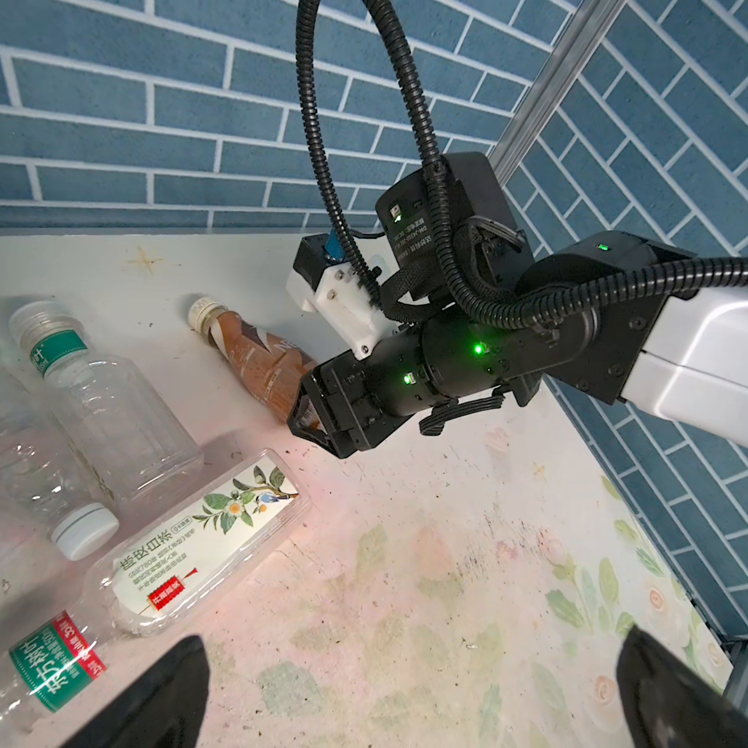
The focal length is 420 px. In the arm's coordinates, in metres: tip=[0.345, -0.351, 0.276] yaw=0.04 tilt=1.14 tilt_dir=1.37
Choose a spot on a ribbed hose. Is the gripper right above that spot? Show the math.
Ribbed hose: pixel (354, 253)
Spot straight below the gripper: (225, 707)
Offset right in the image ≈ -0.005 m (as if seen from straight overhead; perspective puts the point's pixel right of the landing spot)
Offset up in the image ≈ 0.203 m
Image right, in the arm's axes = (cos(yaw), sin(yaw)) = (cos(0.04), sin(0.04)) = (0.999, 0.040)
Image up, in the arm's axes = (-sin(yaw), cos(yaw)) = (-0.040, 0.999)
Move = offset right × image right + offset up × image up = -0.005 × (0.999, 0.040) + 0.203 × (-0.040, 0.999) = (-0.013, 0.203) m
New position = tip + move = (0.345, -0.351) + (-0.013, 0.203) = (0.332, -0.148) m
Distance to move = √((-0.013)² + 0.203²) = 0.203 m
Lined up (within 0.02 m)? 0.203 ≥ 0.02, so no
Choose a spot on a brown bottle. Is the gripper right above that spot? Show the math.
Brown bottle: pixel (271, 364)
Spot straight below the gripper: (225, 707)
Offset right in the image ≈ -0.024 m (as if seen from straight overhead; perspective puts the point's pixel right of the landing spot)
Offset up in the image ≈ 0.230 m
Image right, in the arm's axes = (cos(yaw), sin(yaw)) = (cos(0.04), sin(0.04)) = (0.999, 0.040)
Image up, in the arm's axes = (-sin(yaw), cos(yaw)) = (-0.040, 0.999)
Move = offset right × image right + offset up × image up = -0.024 × (0.999, 0.040) + 0.230 × (-0.040, 0.999) = (-0.033, 0.229) m
New position = tip + move = (0.345, -0.351) + (-0.033, 0.229) = (0.312, -0.122) m
Distance to move = √((-0.033)² + 0.229²) = 0.231 m
Lined up (within 0.02 m)? 0.231 ≥ 0.02, so no
